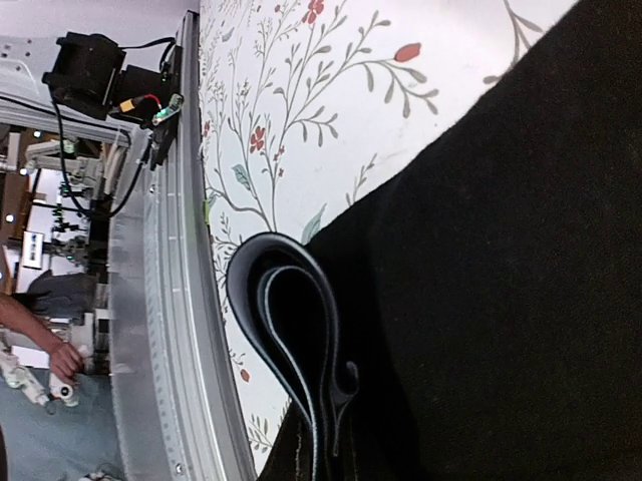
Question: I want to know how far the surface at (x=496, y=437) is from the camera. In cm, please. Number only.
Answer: 6

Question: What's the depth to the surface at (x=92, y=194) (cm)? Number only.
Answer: 114

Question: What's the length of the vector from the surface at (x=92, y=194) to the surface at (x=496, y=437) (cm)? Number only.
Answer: 146

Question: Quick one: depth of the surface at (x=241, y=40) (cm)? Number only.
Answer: 22

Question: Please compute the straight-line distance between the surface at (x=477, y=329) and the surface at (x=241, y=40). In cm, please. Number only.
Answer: 25

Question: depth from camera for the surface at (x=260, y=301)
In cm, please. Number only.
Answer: 8

